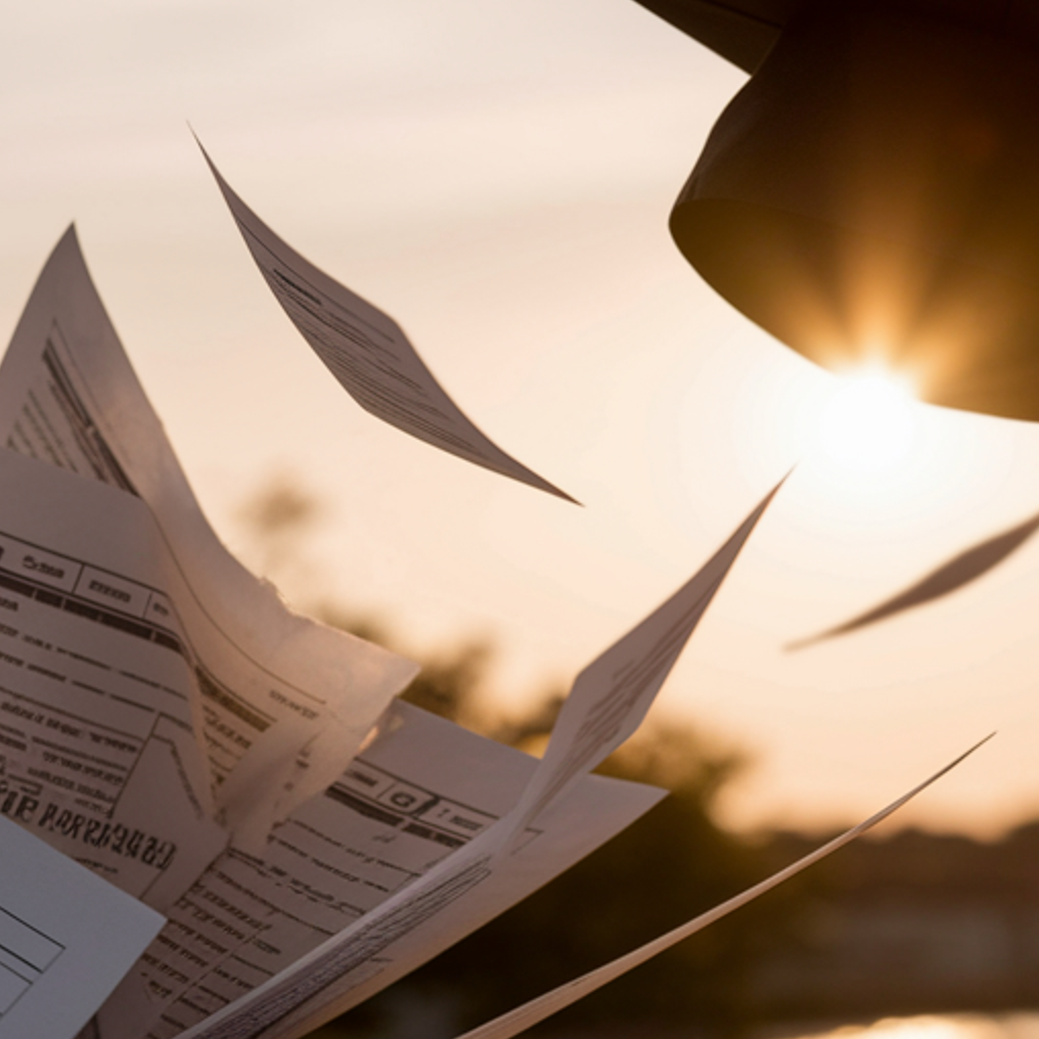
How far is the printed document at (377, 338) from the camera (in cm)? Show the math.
Edges: (204, 147), (560, 497)
True size: about 13.2 cm
Size in pixels = sqrt((560 - 204)^2 + (497 - 147)^2) = 499 px
Focal length: about 2060 px
Depth = focal length * true size / size in pixels = 2060 * 13.2 / 499 = 54.5 cm
